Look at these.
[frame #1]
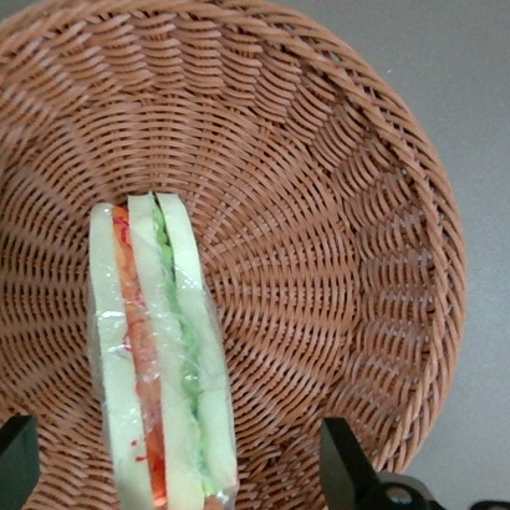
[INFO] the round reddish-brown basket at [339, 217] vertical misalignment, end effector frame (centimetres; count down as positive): -6.5
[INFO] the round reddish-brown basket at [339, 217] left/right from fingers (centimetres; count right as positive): 8.0
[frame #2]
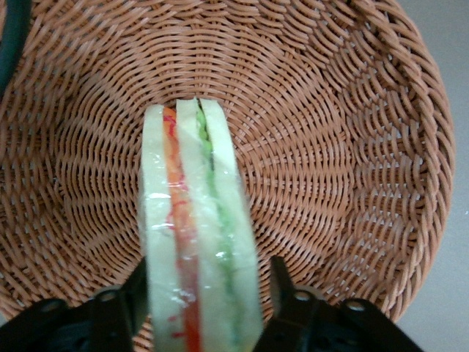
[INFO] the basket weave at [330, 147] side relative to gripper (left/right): right
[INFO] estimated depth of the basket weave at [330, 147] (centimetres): 19.5
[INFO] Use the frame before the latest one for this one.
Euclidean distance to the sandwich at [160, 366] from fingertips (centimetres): 3.1
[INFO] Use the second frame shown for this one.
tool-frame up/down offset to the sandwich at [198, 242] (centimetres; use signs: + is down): -3.3
